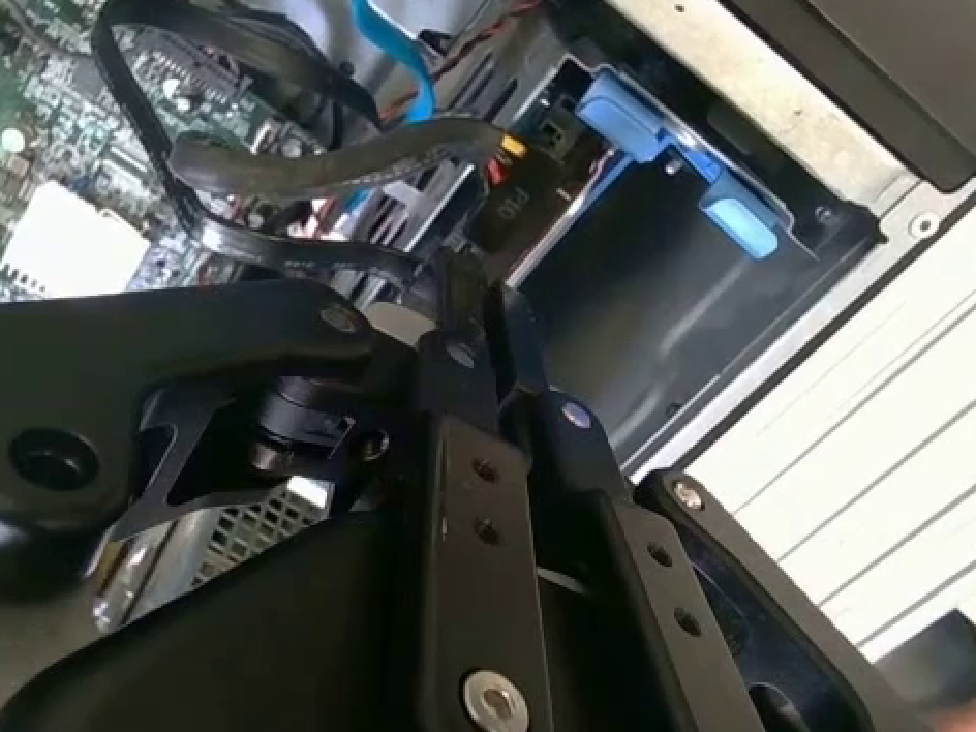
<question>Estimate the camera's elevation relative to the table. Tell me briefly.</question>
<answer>The camera is at 29.8 cm.</answer>
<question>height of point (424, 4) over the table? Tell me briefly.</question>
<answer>Its height is 8.3 cm.</answer>
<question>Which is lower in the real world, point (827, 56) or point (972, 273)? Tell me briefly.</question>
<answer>It's point (972, 273).</answer>
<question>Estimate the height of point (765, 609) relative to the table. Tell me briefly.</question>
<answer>It's 22.5 cm up.</answer>
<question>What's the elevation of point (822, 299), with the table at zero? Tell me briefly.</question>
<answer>It's 15.5 cm up.</answer>
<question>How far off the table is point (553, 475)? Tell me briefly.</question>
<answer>It's 21.0 cm up.</answer>
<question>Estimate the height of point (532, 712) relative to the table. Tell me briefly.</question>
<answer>It's 25.4 cm up.</answer>
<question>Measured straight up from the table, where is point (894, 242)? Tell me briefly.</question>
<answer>Its height is 15.6 cm.</answer>
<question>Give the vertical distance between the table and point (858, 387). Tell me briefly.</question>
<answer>Its height is 0.0 cm.</answer>
